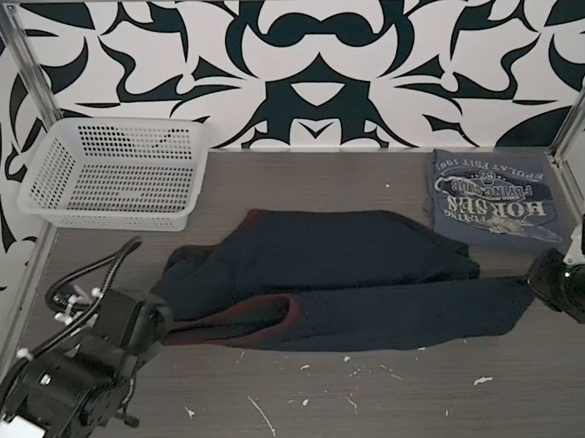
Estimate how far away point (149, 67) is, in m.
1.115
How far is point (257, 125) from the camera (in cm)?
123.0
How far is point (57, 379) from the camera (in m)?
0.487
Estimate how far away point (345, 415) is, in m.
0.854
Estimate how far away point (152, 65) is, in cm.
110.3
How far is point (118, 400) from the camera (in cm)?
52.3
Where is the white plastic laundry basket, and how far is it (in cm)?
(100, 171), 118.8 cm
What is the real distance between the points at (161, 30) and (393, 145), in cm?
59.8
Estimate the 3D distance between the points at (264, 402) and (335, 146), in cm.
64.7
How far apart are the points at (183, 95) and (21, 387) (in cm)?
80.1
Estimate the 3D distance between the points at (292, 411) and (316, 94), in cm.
67.1
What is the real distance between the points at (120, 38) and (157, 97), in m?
0.152
